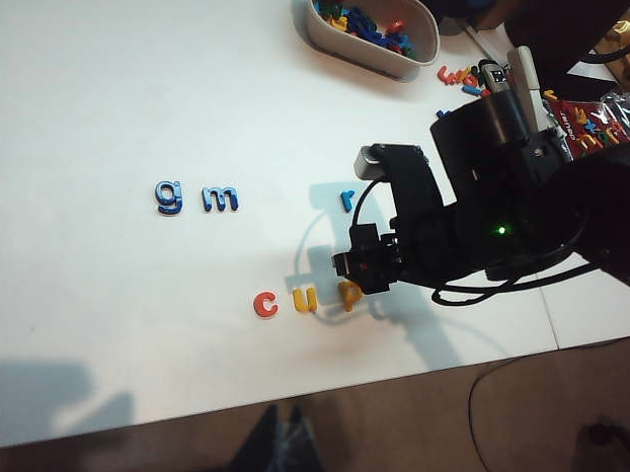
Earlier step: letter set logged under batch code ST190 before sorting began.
> How much larger is the depth of the spot at (429,448) than that of the shallow pale tub near (371,52), in centimeters? Just the number.
66.5
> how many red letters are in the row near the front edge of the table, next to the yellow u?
There is one red letter in that row.
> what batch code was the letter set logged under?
The letter set was logged under batch code ST190.
> Could you estimate how far the spot at (205,22) is from the camera, in centimeters? Just the number.
53.4
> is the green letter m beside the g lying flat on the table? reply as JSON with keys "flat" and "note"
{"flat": true, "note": "the m is blue, not green"}
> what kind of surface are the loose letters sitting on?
They're on a plain white tabletop.
> how far away is the spot at (110,175) from the camera in this shot
Report lengths in centimeters. Just the number.
43.1
> Along the viewing direction, how far away is the spot at (160,121), in centimeters? Just the number.
47.0
